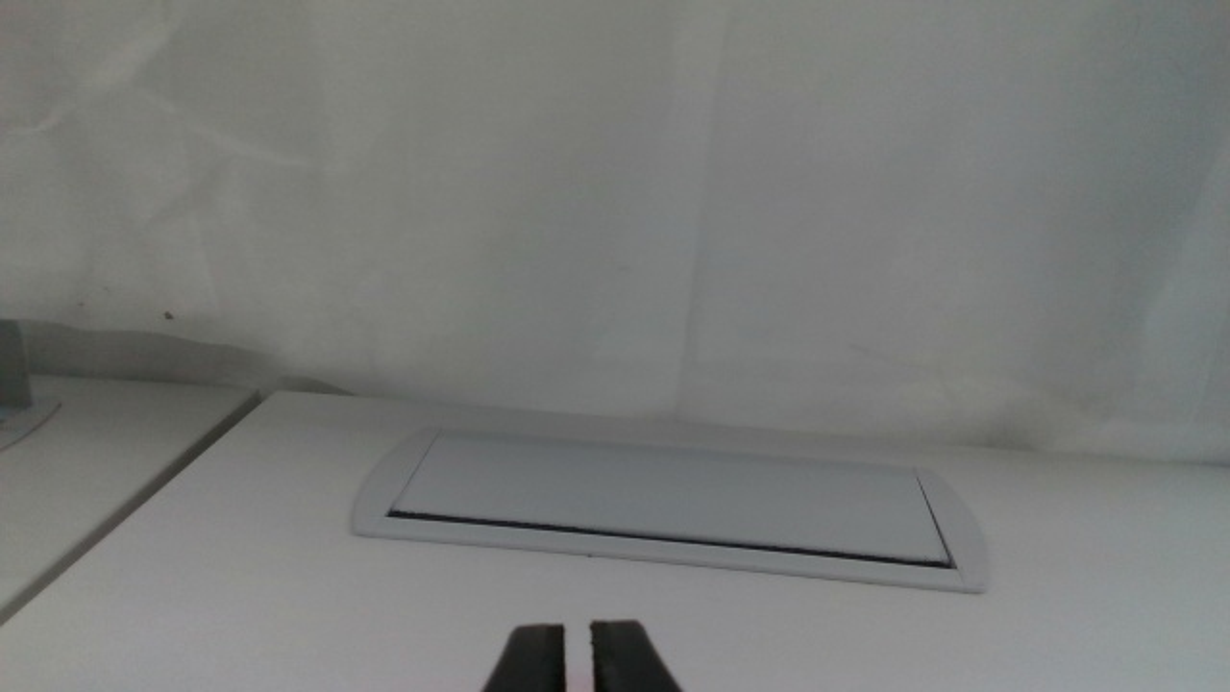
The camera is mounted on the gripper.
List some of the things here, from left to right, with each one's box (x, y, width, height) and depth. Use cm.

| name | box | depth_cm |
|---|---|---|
| white plastic sheet | [0, 0, 1230, 459] | 52.8 |
| gray cable flap cover | [354, 429, 632, 163] | 48.7 |

